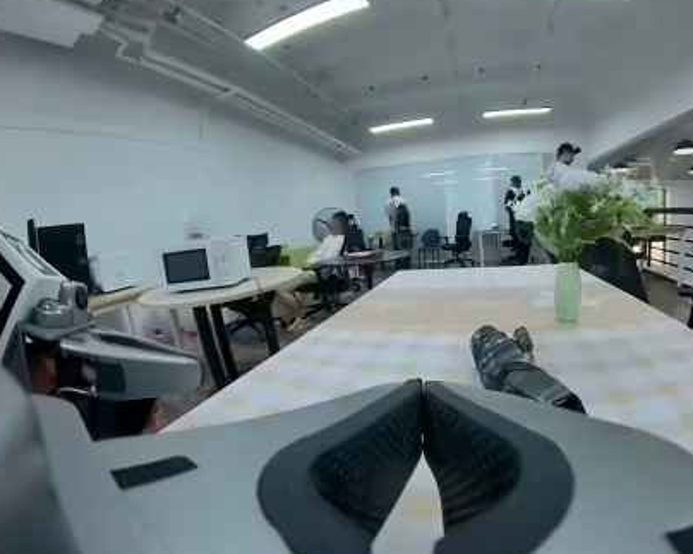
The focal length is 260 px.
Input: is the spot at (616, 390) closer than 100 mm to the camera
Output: No
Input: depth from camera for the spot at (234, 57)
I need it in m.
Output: 2.732 m
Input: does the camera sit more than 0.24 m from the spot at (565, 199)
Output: Yes
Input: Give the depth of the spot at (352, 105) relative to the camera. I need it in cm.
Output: 468.3 cm
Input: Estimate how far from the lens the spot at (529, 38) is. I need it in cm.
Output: 222.5 cm
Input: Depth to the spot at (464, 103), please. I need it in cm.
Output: 424.5 cm
